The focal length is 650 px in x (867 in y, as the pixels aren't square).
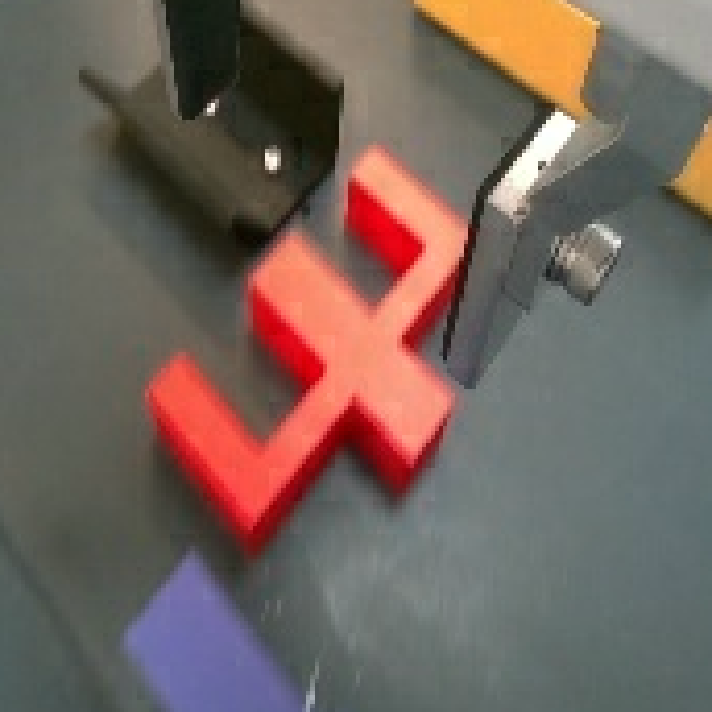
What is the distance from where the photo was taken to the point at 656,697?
280mm

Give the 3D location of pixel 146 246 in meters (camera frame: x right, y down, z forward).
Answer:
(-0.115, -0.045, 0.345)

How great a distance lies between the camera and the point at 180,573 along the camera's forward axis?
0.212 metres

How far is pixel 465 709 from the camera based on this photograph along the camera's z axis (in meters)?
0.270

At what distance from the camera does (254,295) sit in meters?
0.311

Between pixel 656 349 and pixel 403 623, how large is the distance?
174mm

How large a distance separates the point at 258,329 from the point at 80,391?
91mm

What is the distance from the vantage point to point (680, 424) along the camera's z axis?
1.092ft

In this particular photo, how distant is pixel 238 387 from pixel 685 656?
8.49 inches

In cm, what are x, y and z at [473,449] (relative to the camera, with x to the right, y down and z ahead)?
(5.5, 3.3, 31.7)

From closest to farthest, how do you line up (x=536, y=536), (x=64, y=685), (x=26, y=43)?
(x=64, y=685) < (x=536, y=536) < (x=26, y=43)

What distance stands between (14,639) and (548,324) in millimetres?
274

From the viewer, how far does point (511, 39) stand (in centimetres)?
40.5

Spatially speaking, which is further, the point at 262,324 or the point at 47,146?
the point at 47,146

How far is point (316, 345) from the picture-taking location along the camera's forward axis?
0.295m

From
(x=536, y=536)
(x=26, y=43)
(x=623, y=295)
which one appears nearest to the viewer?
(x=536, y=536)

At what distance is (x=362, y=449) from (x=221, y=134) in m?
0.168

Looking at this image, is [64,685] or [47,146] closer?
[64,685]

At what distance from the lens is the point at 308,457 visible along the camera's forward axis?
0.912 ft

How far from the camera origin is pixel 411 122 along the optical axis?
0.399 m

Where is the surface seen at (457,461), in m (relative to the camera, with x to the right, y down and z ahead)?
(0.047, 0.037, 0.314)

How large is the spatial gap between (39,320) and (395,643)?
213 millimetres

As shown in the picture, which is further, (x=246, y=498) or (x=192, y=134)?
(x=192, y=134)
